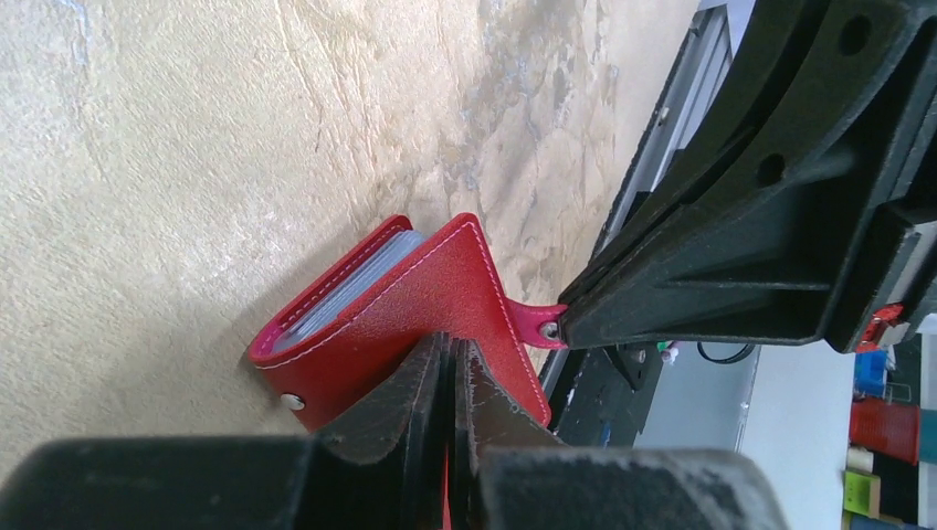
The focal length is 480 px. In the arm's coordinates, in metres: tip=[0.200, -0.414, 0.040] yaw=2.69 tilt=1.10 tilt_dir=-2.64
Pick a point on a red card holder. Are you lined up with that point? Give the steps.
Red card holder: at (438, 293)
Where the gripper would land if lowered vertically: (383, 333)
Error right in the image: about -0.002 m
Error up in the image: about 0.017 m
Image right, in the arm's axes = (cos(yaw), sin(yaw)) = (cos(2.69), sin(2.69)) = (-0.900, 0.436)
Image up, in the arm's axes = (-sin(yaw), cos(yaw)) = (-0.436, -0.900)
Move = error right * image right + error up * image up = -0.002 * (-0.900, 0.436) + 0.017 * (-0.436, -0.900) = (-0.006, -0.016) m
Target = tip + move = (0.200, -0.414) + (-0.006, -0.016) = (0.194, -0.430) m
Distance to move = sqrt((-0.006)^2 + (-0.016)^2) = 0.017 m
Lined up (within 0.02 m)? 0.017 < 0.02, so yes
